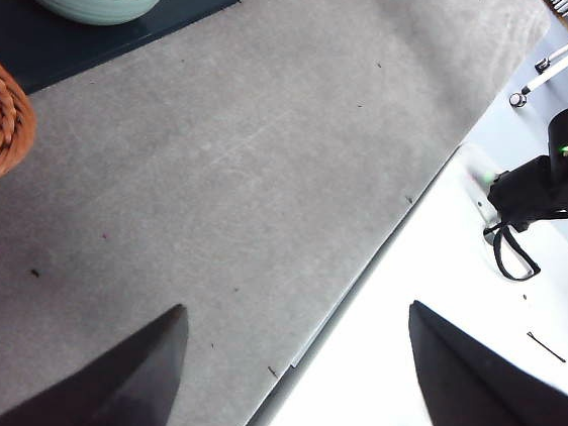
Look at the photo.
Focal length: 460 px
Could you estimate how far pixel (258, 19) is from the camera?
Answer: ~17.1 inches
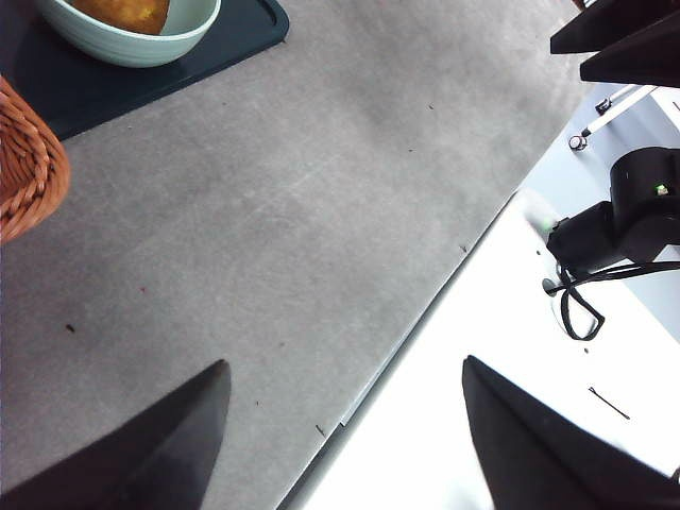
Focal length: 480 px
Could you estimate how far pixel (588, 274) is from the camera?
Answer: ~19.0 inches
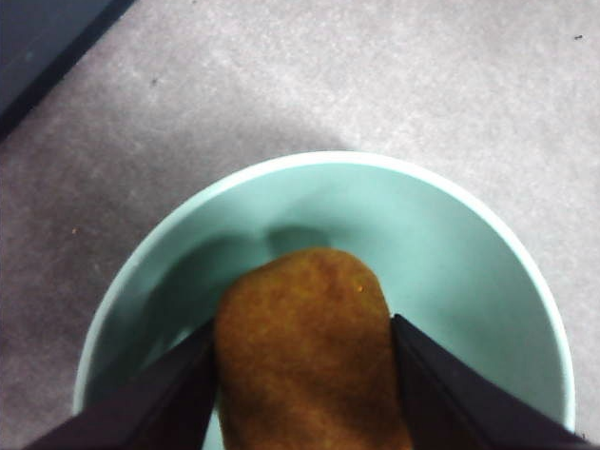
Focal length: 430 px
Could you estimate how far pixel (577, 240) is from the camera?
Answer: ~7.0 inches
